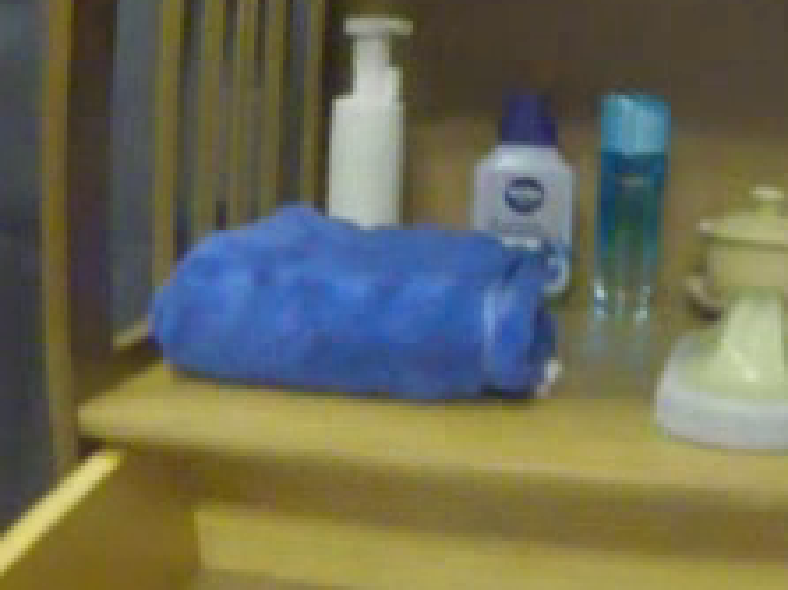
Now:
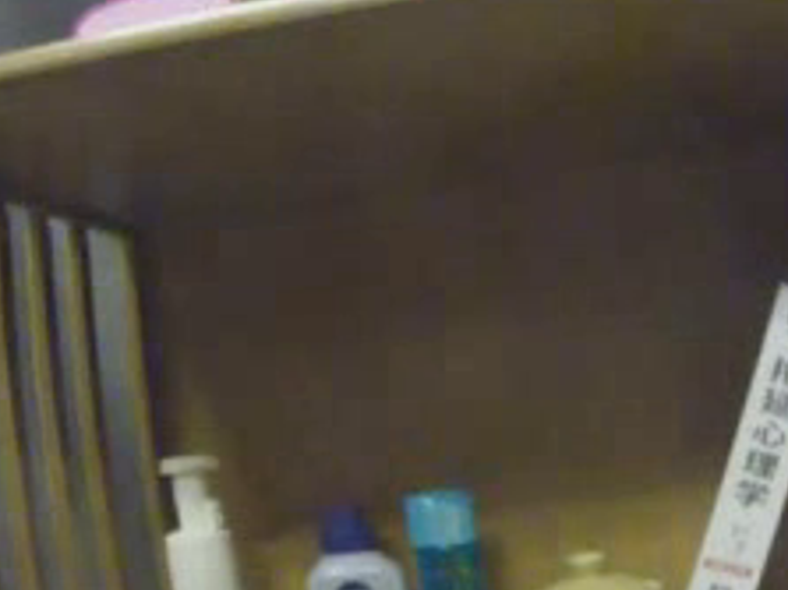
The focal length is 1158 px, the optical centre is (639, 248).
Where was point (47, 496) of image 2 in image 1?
[235, 36]
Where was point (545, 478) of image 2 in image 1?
[729, 106]
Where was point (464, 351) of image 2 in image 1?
out of view
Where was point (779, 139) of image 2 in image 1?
out of view
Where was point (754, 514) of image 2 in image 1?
out of view
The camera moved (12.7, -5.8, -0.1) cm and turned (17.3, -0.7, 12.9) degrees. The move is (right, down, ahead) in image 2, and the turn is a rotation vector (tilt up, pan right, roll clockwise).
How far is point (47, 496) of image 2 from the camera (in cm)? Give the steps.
Same point in image 1: (235, 36)
Lens distortion: too large to triangulate
Depth ≈ 57.4 cm
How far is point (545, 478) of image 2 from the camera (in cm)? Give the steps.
Same point in image 1: (729, 106)
Lens distortion: too large to triangulate
Depth ≈ 74.1 cm
